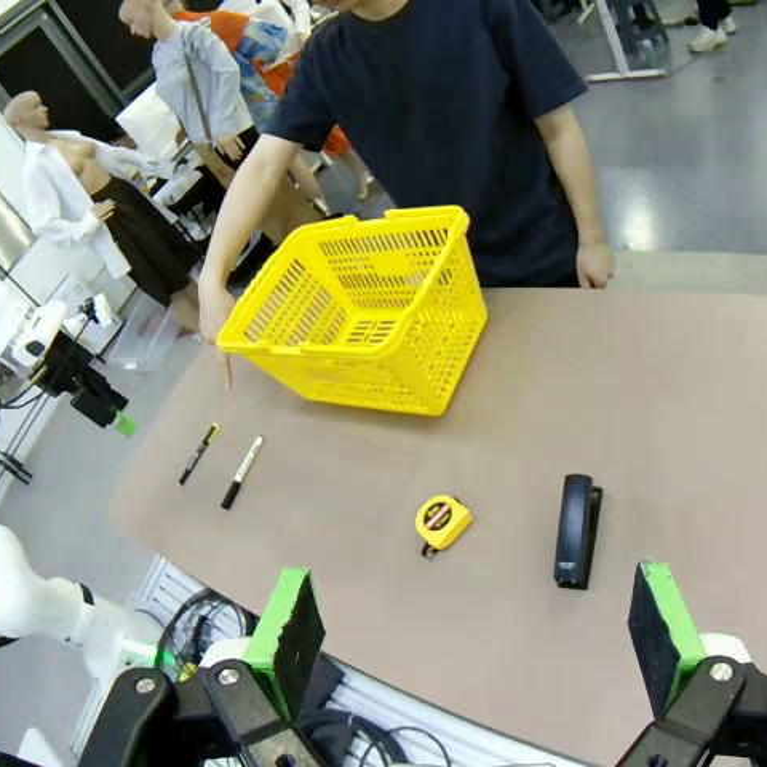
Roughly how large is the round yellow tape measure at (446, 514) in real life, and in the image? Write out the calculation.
Physical size ~ 6.0 cm
Opposite edges: (424, 539), (459, 501)
Apparent size = sqrt((459 - 424)**2 + (539 - 501)**2) = 52 px
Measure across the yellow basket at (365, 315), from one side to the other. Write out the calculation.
Physical size ~ 27.6 cm
Opposite edges: (344, 403), (365, 222)
Apparent size = sqrt((365 - 344)**2 + (403 - 222)**2) = 182 px
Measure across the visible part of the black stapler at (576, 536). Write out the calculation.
Physical size ~ 11.6 cm
Opposite edges: (570, 586), (585, 476)
Apparent size = sqrt((585 - 570)**2 + (586 - 476)**2) = 111 px
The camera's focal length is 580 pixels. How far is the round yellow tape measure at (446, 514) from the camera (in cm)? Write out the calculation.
Distance = focal length * physical size / apparent size = 580 * 6.0 / 52 = 66.9 cm
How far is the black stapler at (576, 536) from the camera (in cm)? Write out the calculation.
Distance = focal length * physical size / apparent size = 580 * 11.6 / 111 = 60.6 cm
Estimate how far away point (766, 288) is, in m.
1.802
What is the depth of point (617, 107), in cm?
286.2
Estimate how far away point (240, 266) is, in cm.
322.4
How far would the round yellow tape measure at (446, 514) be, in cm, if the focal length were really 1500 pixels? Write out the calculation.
Distance = focal length * physical size / apparent size = 1500 * 6.0 / 52 = 173.1 cm
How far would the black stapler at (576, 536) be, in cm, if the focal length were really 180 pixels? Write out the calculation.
Distance = focal length * physical size / apparent size = 180 * 11.6 / 111 = 18.8 cm
